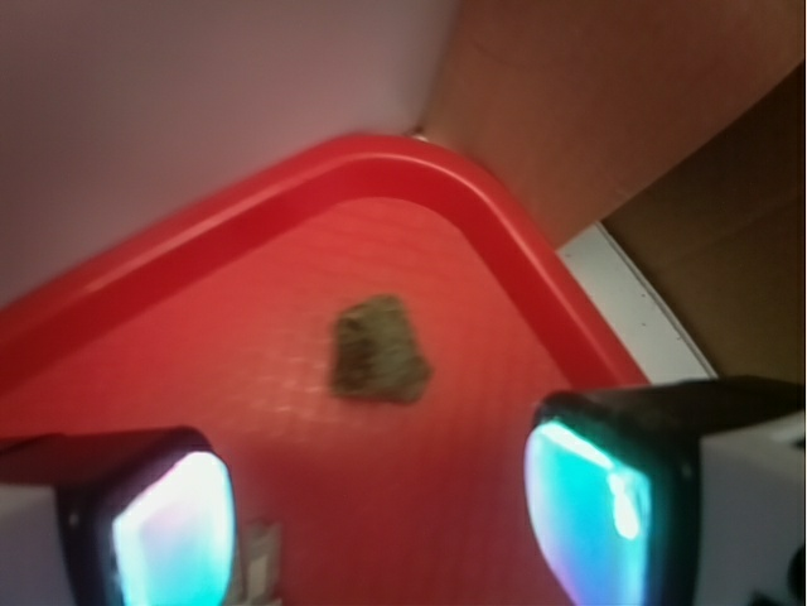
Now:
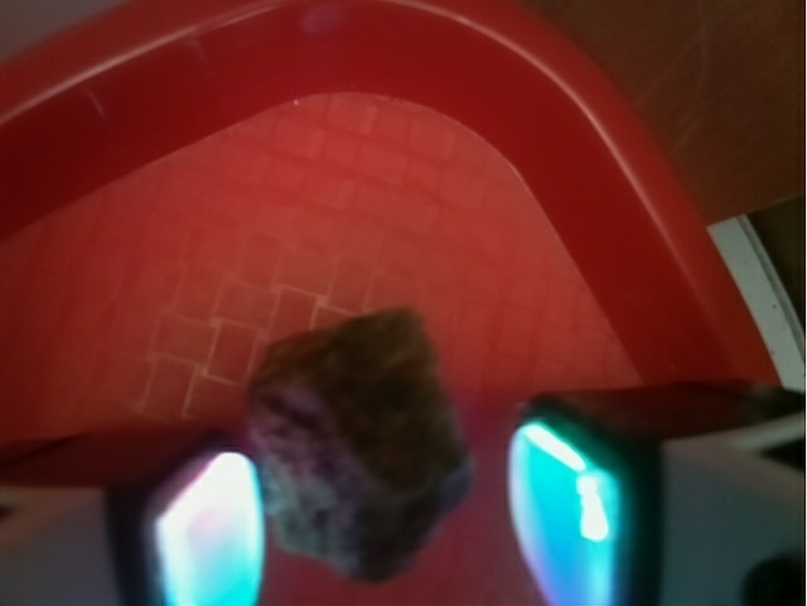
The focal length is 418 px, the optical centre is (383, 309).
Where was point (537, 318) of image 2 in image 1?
[475, 308]
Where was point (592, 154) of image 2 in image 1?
[491, 220]
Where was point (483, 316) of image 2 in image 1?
[444, 308]
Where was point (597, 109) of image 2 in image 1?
[491, 197]
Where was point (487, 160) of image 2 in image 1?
[442, 226]
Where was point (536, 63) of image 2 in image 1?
[459, 177]
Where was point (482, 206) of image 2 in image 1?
[440, 250]
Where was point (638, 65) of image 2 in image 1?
[508, 174]
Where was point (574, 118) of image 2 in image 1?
[481, 202]
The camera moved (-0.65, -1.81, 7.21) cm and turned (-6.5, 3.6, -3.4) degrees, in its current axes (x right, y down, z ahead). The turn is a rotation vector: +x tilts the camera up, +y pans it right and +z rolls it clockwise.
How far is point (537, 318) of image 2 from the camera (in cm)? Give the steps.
Match in image 1: (475, 308)
Lens distortion: small
Corrected for the turn = (475, 308) rotated by (6.5, -3.6, 3.4) degrees = (450, 265)
Shift in x = 450 - 537 = -87 px
Pixels from centre = 450 - 383 = 67 px
Depth = (focal length * move right - pixels from centre * move ahead) / shift = (418 * (-0.65) - 67 * 7.21) / (-87) = (-271.7 - 483.07) / (-87) = -754.77 / (-87) = 8.7 cm
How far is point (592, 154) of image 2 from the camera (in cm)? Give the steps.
Match in image 1: (491, 220)
Lens distortion: small
Corrected for the turn = (491, 220) rotated by (6.5, -3.6, 3.4) degrees = (473, 177)
Shift in x = 473 - 592 = -119 px
Pixels from centre = 473 - 383 = 90 px
Depth = (focal length * move right - pixels from centre * move ahead) / shift = (418 * (-0.65) - 90 * 7.21) / (-119) = (-271.7 - 648.9) / (-119) = -920.6 / (-119) = 7.7 cm
